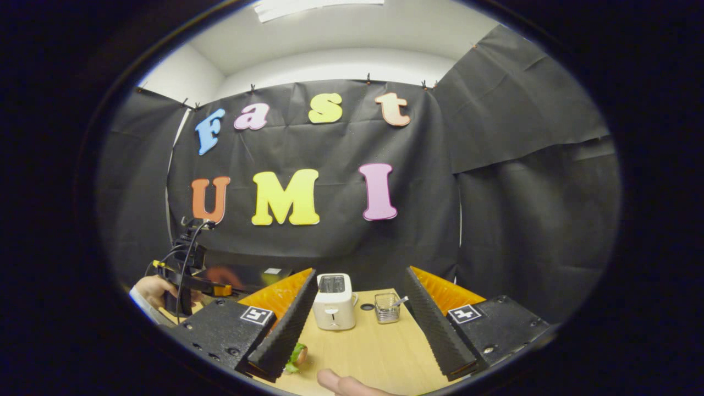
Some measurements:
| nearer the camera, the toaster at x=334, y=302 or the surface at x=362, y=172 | The toaster at x=334, y=302 |
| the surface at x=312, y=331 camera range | 17 in |
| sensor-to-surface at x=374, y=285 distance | 32 in |
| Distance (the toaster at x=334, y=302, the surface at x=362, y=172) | 26 in |
